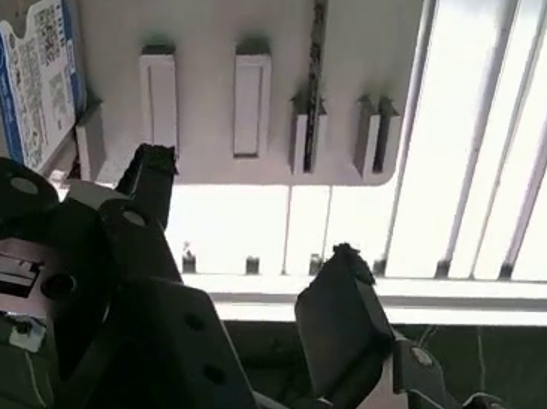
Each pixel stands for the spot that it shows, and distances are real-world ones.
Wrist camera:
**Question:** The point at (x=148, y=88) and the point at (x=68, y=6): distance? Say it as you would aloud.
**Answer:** Five centimetres.

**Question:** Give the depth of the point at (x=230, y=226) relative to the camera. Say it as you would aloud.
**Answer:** Thirty-six centimetres.

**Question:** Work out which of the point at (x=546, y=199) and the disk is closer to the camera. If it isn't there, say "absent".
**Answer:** The disk.

